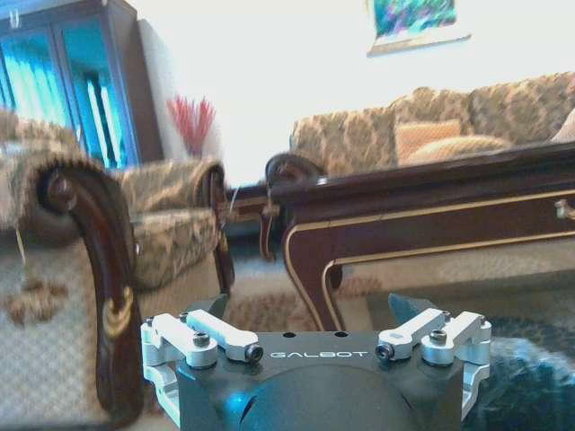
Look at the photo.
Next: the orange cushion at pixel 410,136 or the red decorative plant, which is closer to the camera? The orange cushion.
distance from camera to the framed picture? 274.3 cm.
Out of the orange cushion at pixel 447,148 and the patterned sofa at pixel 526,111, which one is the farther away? The patterned sofa.
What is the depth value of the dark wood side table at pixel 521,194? 77.5 cm.
